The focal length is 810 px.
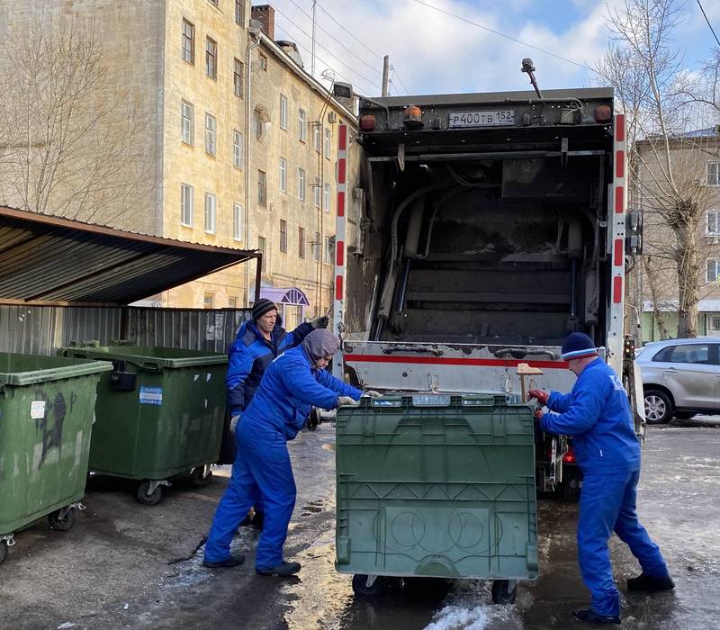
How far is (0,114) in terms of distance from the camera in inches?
704

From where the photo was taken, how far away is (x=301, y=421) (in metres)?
4.82

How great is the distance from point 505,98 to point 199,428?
11.5ft

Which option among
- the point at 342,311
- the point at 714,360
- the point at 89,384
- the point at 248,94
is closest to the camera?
the point at 89,384

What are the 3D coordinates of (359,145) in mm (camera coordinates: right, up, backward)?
(-4, 1392, -6660)

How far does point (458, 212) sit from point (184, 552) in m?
4.14

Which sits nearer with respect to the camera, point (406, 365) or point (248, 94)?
point (406, 365)

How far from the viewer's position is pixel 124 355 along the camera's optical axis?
5.87 m

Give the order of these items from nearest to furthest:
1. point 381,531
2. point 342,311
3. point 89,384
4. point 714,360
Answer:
point 381,531 → point 89,384 → point 342,311 → point 714,360

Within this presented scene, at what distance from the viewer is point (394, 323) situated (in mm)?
7281

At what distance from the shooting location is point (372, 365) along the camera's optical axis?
20.2 feet

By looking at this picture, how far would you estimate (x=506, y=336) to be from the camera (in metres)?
7.21

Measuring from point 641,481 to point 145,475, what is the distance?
4.42 m

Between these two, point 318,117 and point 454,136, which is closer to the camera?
point 454,136

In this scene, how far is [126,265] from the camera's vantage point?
273 inches

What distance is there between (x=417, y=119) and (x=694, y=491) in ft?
13.0

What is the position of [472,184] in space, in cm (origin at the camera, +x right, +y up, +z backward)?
(101, 117, -729)

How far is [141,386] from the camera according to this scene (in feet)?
19.2

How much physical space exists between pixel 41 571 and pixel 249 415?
1.41 m

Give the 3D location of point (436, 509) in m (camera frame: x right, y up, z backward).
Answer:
(0.38, -0.97, -4.03)

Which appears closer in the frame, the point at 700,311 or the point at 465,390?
the point at 465,390

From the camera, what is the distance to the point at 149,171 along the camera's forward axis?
2000cm

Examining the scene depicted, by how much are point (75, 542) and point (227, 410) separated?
1.82 metres
